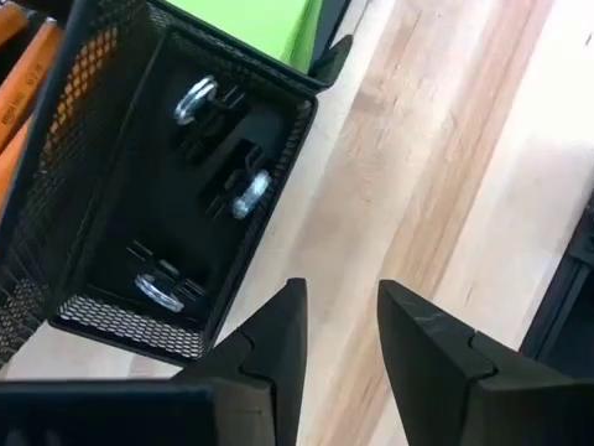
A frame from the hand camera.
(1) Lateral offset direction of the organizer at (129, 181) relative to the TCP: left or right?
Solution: left
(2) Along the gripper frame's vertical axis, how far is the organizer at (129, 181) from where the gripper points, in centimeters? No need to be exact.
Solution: up 2
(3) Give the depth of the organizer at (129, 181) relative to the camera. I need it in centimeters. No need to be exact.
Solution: 16
